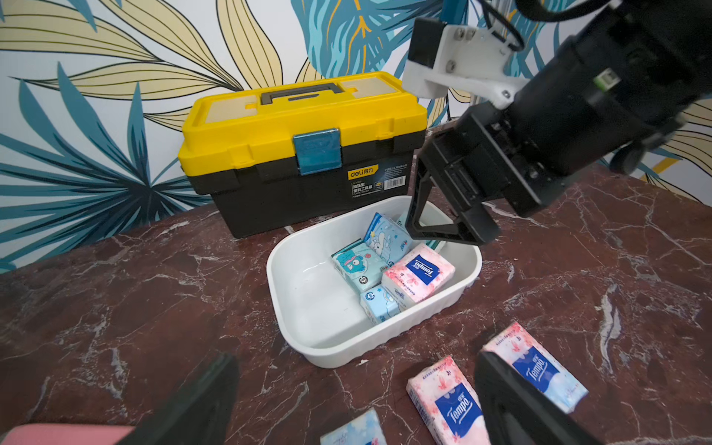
Find: distance between gripper tips and the pink pocket tissue packet seen at column 424, row 271. (Unit: inches) Answer: About 8.4 inches.
Still short of the white storage box seen at column 327, row 328 after the jaws advance 2.8 inches straight ahead? Write 1 for yes and 0 for no. Answer: 1
